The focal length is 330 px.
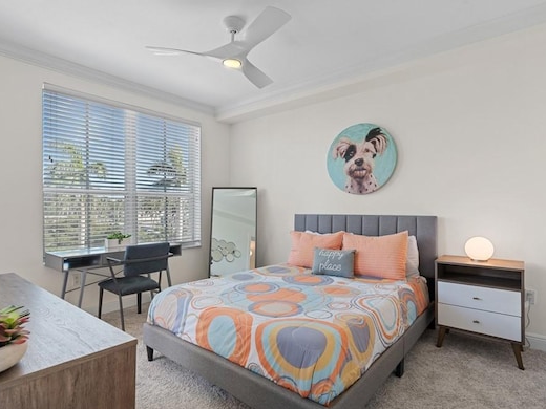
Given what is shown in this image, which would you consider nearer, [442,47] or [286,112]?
[442,47]

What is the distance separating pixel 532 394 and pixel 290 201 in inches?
118

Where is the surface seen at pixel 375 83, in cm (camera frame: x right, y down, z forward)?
(109, -129, 350)

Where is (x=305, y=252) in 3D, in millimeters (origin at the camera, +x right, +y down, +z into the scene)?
(345, 516, 3521)

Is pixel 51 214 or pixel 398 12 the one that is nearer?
pixel 398 12

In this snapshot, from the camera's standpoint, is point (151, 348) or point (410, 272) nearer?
point (151, 348)

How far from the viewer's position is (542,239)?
279 centimetres

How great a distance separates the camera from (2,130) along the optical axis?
9.56ft

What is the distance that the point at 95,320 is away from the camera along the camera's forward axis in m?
1.21

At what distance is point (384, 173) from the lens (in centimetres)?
359

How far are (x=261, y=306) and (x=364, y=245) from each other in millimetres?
1455

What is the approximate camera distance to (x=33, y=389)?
2.73 feet

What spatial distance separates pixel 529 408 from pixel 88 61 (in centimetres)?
453

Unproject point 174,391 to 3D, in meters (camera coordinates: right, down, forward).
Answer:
(-0.65, 1.24, 2.13)

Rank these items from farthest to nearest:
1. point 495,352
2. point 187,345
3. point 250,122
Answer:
point 250,122
point 495,352
point 187,345

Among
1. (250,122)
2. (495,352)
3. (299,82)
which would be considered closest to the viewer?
(495,352)

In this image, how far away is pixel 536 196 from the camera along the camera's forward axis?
2.82 meters

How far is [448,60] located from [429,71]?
0.26 meters

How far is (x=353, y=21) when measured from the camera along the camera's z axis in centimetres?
260

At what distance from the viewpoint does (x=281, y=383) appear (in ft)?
5.44

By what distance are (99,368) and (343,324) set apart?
4.18 ft

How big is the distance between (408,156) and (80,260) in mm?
3414

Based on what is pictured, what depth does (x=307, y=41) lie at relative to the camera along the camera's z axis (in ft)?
9.51
